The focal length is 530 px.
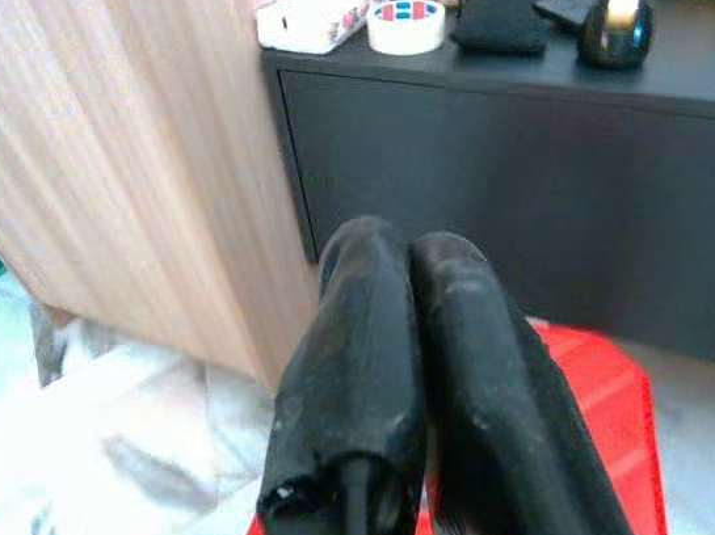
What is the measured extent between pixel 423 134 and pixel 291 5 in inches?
7.92

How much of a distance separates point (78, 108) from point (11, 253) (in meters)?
0.51

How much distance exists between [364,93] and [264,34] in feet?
0.46

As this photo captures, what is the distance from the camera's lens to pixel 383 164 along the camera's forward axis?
2.218 feet

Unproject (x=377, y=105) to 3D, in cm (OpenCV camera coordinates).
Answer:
(2.3, -18.9, 62.3)

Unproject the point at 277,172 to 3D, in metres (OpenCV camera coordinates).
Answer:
(-0.111, -0.132, 0.749)

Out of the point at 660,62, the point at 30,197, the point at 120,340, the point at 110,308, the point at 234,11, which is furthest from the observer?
the point at 120,340

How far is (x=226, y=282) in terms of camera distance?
0.72 m

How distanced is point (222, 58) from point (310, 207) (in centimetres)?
24.9

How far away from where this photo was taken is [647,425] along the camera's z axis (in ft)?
1.23

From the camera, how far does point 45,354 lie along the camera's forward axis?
109.7 cm

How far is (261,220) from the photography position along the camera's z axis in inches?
29.25

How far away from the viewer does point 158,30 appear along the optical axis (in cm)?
52.4

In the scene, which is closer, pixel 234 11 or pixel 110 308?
pixel 234 11

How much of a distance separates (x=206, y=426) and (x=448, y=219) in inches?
22.12

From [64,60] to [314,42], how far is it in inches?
10.16

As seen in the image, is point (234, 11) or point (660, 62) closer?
point (660, 62)

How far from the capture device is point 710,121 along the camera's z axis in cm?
47.6

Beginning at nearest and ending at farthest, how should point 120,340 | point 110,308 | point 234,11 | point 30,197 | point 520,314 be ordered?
point 520,314, point 234,11, point 30,197, point 110,308, point 120,340

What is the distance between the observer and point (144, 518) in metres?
0.83

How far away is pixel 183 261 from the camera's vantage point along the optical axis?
0.73 meters

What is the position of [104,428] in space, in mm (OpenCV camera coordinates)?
(-445, 283, 955)

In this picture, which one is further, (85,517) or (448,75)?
(85,517)
